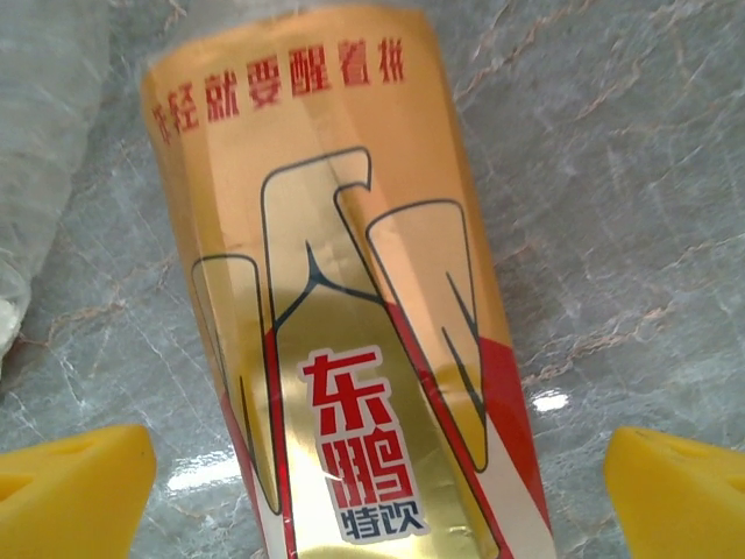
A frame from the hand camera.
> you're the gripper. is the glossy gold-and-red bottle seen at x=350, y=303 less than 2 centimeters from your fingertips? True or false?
false
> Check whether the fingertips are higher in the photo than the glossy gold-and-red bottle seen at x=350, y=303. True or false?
false
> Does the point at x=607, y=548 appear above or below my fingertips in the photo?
below
